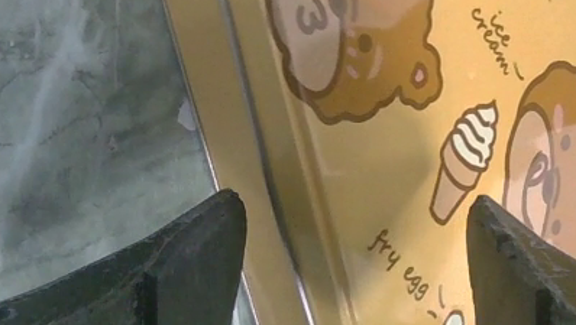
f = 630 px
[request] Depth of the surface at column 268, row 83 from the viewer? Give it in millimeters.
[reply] 135 millimeters
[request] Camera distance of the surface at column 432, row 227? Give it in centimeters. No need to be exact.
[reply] 16 centimeters
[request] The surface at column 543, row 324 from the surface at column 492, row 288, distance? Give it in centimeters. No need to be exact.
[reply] 3 centimeters
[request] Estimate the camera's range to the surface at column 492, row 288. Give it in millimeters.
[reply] 111 millimeters
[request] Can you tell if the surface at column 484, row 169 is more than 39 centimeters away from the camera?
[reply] no
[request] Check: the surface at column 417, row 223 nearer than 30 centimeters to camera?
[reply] yes
